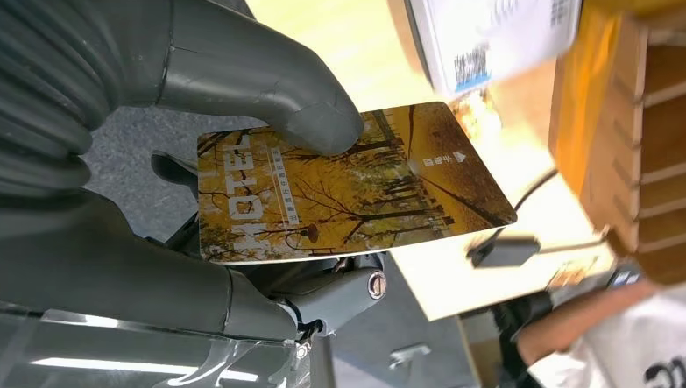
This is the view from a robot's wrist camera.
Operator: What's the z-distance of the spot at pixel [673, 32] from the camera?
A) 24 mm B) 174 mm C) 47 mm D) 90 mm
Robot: B) 174 mm
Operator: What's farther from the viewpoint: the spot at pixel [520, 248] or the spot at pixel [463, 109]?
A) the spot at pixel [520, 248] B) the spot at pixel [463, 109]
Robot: A) the spot at pixel [520, 248]
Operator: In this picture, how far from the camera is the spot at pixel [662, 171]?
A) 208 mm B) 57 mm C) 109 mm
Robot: A) 208 mm
